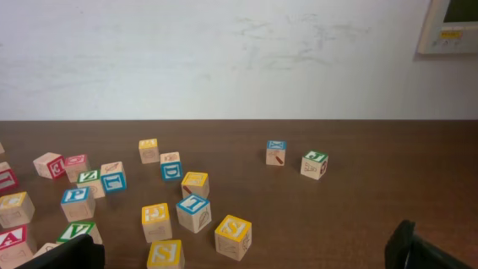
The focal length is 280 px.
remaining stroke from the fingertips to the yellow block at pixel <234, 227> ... 162 mm
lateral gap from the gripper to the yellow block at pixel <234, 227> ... 3 mm right
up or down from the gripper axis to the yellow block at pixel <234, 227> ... down
